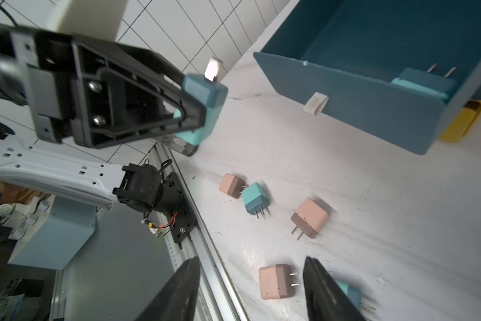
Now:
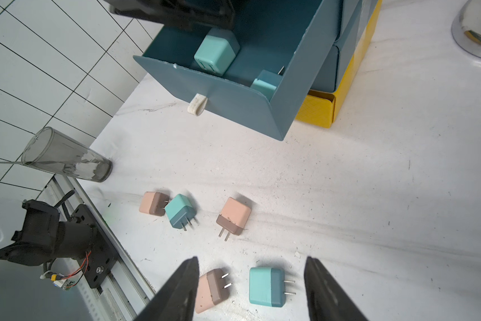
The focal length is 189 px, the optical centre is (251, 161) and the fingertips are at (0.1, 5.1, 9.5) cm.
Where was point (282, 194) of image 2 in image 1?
[369, 209]
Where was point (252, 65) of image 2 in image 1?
[385, 61]
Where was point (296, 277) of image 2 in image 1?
[376, 305]
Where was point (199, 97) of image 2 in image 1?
[319, 96]
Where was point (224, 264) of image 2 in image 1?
[292, 262]
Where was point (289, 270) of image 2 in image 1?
[368, 294]
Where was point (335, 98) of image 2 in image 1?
out of view
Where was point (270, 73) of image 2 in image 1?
[418, 71]
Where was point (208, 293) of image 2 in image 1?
[276, 284]
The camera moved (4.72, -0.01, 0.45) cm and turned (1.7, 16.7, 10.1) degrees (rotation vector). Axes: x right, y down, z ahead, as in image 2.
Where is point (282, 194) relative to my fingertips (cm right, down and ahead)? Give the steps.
Match in image 1: (369, 209)
Lens distortion: small
Without the rotation = (369, 209) rotated by (-1.7, -16.7, -10.1) degrees = (309, 194)
Disparity in x = 309 - 282 = 27 px
Pixels from centre = 309 - 251 = 58 px
Depth = (focal length * move right - pixels from centre * move ahead) / disparity = (189 * 4.72 - 58 * 0.45) / 27 = (892.08 - 26.1) / 27 = 865.98 / 27 = 32.1 cm
Right of the camera: about 5.1 cm
Down from the camera: about 5.3 cm
From the fingertips = (right, down, depth) - fingertips = (5.1, 5.3, 32.1) - (0.1, 5.1, 9.5) = (5.0, 0.2, 22.6) cm
Between the fingers? no
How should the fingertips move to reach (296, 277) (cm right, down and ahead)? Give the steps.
Match in image 1: (376, 305)
Lens distortion: small
Without the rotation = (376, 305) rotated by (-1.7, -16.7, -10.1) degrees = (329, 275)
Disparity in x = 329 - 296 = 33 px
Pixels from centre = 329 - 251 = 78 px
Depth = (focal length * move right - pixels from centre * move ahead) / disparity = (189 * 4.72 - 78 * 0.45) / 33 = (892.08 - 35.1) / 33 = 856.98 / 33 = 26.0 cm
Right of the camera: about 6.1 cm
Down from the camera: about 14.9 cm
From the fingertips = (right, down, depth) - fingertips = (6.1, 14.9, 26.0) - (0.1, 5.1, 9.5) = (6.0, 9.8, 16.5) cm
Between the fingers? no
